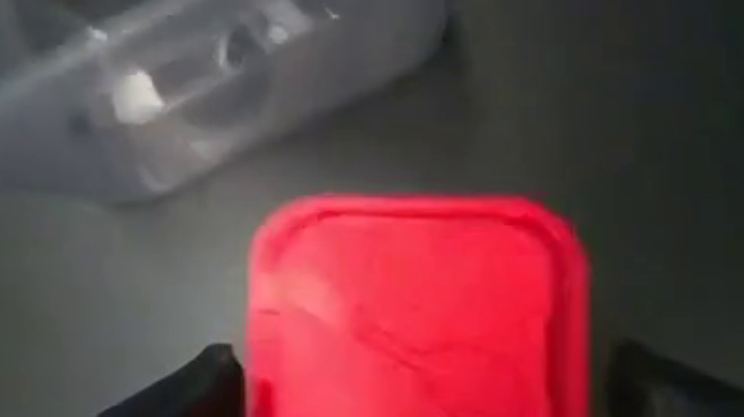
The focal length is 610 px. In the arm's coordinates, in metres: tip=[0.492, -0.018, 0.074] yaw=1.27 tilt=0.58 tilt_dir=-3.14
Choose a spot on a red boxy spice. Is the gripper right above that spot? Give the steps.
Red boxy spice: at (408, 395)
Spot straight below the gripper: (424, 374)
Gap right in the picture ≈ 0.000 m
Gap up in the picture ≈ -0.003 m
Picture right, in the arm's axes = (cos(yaw), sin(yaw)) = (cos(1.27), sin(1.27)) = (0.296, 0.955)
Picture up, in the arm's axes = (-sin(yaw), cos(yaw)) = (-0.955, 0.296)
Move = gap right × picture right + gap up × picture up = 0.000 × (0.296, 0.955) + (-0.003) × (-0.955, 0.296) = (0.003, -0.001) m
Target = tip + move = (0.492, -0.018) + (0.003, -0.001) = (0.495, -0.019) m
Distance to move = √(0.003² + (-0.001)²) = 0.003 m
Lined up (within 0.02 m)? 0.003 < 0.02, so yes
